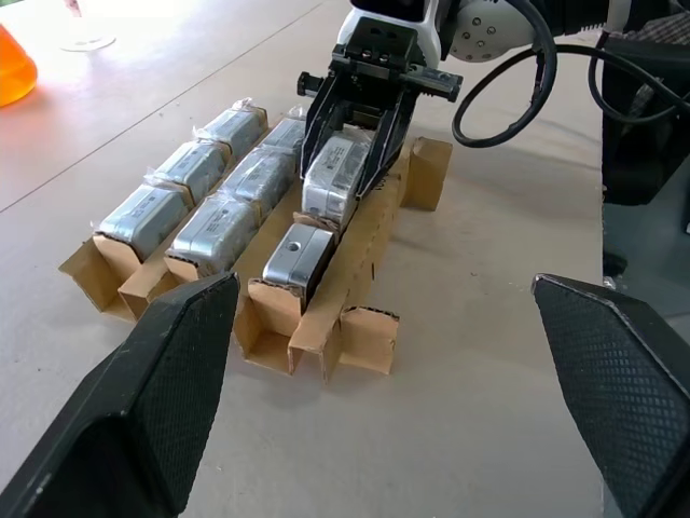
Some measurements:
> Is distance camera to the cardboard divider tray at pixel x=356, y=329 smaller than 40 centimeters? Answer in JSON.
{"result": true}
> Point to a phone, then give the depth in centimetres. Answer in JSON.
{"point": null, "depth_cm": null}
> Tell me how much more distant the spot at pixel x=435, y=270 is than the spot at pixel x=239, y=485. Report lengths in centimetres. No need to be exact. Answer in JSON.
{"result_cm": 8}
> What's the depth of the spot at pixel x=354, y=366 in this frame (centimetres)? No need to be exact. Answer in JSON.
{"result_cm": 20}
